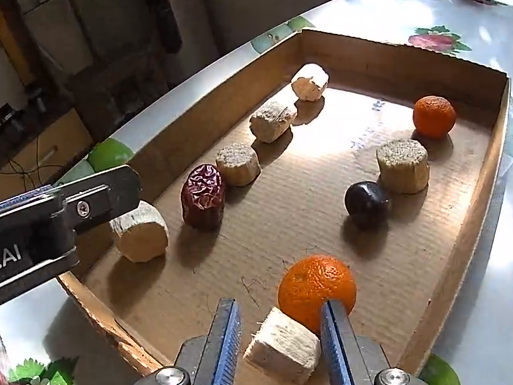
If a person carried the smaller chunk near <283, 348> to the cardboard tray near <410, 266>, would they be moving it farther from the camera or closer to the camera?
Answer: farther
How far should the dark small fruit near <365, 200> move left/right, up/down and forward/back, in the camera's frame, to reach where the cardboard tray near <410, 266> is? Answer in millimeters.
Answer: 23 right, 35 down, 9 back
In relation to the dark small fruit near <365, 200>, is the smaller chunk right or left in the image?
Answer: left
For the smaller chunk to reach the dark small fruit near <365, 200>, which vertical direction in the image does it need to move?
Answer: up
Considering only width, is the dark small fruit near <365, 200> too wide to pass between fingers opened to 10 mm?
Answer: Yes.
